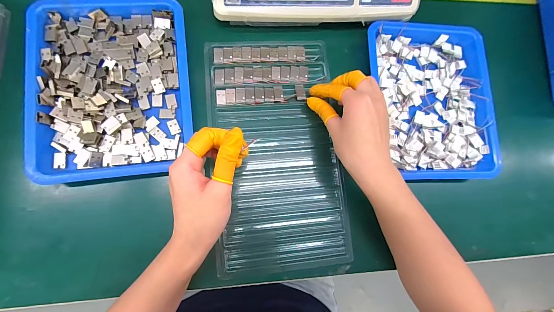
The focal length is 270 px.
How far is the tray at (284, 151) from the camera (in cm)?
34.4
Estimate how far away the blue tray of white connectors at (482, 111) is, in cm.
36.5
